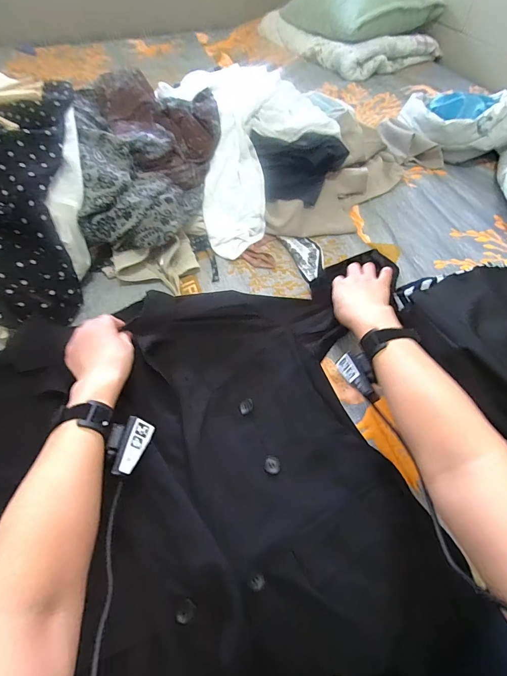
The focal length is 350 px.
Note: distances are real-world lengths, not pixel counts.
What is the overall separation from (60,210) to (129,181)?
0.121 metres

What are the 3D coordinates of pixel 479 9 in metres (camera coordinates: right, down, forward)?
(0.759, -1.103, 1.131)

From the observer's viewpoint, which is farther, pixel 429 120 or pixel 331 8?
pixel 331 8

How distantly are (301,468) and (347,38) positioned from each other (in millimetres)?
1418

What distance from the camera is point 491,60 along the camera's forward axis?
3.819ft

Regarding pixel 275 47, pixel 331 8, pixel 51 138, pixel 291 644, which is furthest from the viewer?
pixel 275 47

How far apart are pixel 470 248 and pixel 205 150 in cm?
58.3

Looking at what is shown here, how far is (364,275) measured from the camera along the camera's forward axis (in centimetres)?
55.1

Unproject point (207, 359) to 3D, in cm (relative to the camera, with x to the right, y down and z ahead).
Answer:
(-6.9, 3.2, 52.5)

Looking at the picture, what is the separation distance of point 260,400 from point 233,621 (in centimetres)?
24.7

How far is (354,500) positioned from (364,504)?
0.039 feet

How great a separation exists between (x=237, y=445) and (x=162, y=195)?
437 millimetres

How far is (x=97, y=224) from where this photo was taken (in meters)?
0.574

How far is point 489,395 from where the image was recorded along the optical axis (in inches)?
16.76

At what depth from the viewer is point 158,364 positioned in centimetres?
50.0

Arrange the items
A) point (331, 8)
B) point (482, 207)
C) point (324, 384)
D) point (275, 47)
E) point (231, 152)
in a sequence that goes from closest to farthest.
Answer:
point (324, 384) < point (231, 152) < point (482, 207) < point (331, 8) < point (275, 47)

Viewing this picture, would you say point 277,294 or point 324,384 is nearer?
point 324,384

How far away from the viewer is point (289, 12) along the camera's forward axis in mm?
1298

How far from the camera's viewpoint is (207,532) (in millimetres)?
399

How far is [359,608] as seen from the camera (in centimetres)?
37.7

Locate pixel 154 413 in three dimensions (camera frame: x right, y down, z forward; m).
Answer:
(-0.131, 0.099, 0.466)

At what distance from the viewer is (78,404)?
36.5 cm
